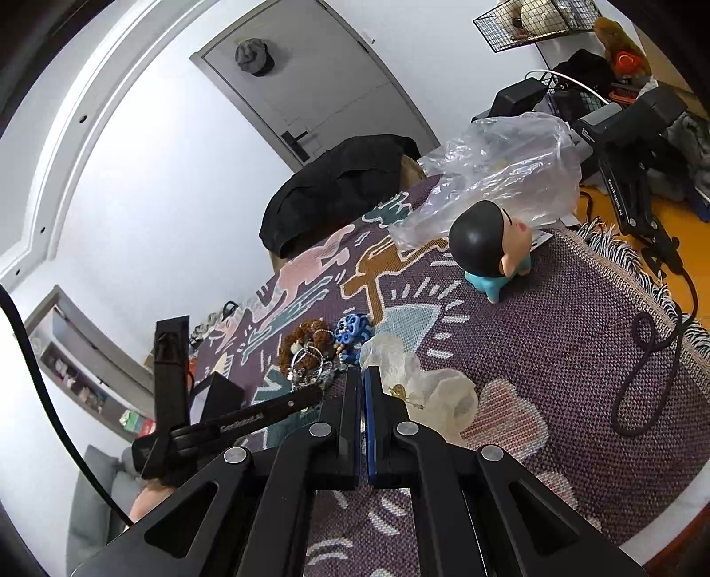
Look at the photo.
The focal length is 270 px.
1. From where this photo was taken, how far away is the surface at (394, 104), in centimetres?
It's roughly 135.1 centimetres from the lens.
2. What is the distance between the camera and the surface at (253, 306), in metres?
I'd say 0.625 metres.
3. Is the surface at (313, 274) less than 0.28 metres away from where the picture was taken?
no
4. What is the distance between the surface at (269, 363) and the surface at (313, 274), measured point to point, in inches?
approx 8.1 inches
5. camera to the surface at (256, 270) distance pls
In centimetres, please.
Roughly 189.5 centimetres.
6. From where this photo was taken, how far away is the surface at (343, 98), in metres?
Approximately 1.300 metres.
